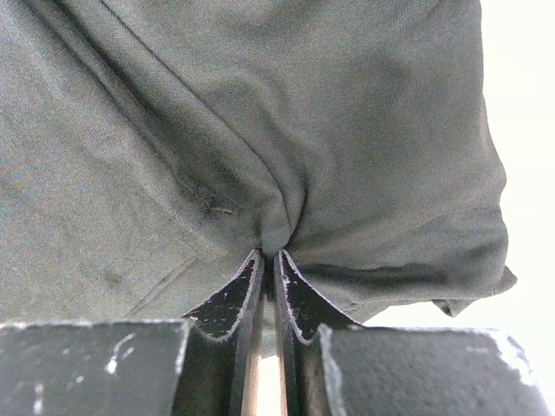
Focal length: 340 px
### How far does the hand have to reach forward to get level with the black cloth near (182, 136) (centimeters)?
I'd say 1.1cm.

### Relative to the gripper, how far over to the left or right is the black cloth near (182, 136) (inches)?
About 1.1in left.

